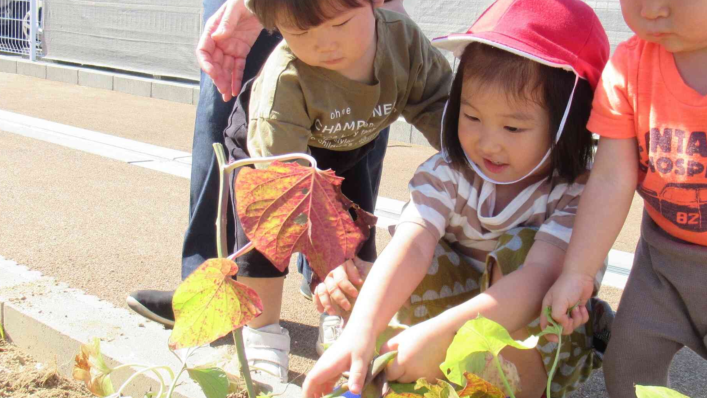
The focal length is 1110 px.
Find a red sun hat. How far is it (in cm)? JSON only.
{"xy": [541, 30], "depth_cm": 123.3}
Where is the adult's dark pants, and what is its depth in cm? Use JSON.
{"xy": [215, 134], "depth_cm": 150.6}
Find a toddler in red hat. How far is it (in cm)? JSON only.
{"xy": [487, 209], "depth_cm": 128.9}
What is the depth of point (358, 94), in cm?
131.5
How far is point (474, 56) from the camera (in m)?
1.26
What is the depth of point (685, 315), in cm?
121.5
